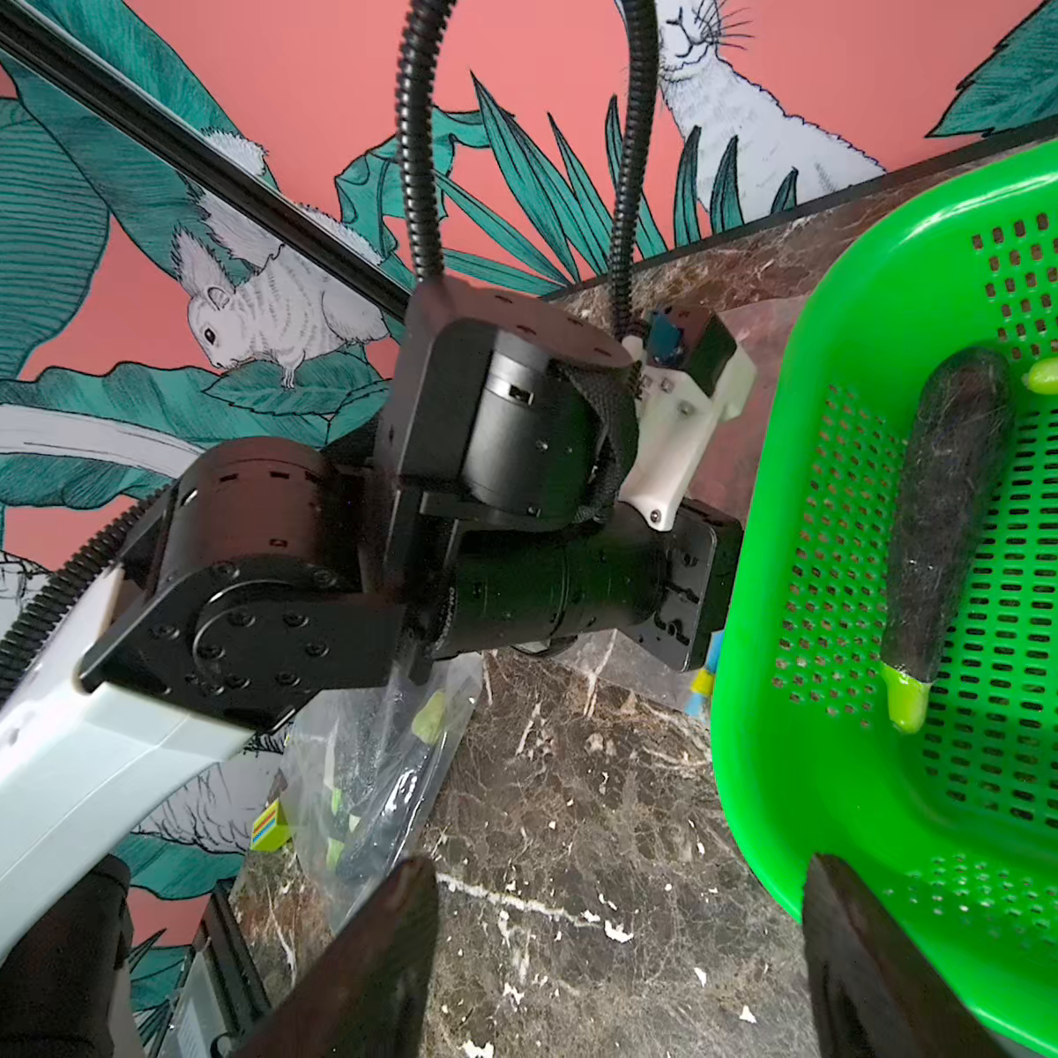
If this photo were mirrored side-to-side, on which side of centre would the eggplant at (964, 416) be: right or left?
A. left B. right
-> A
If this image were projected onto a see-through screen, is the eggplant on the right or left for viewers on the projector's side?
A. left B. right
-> B
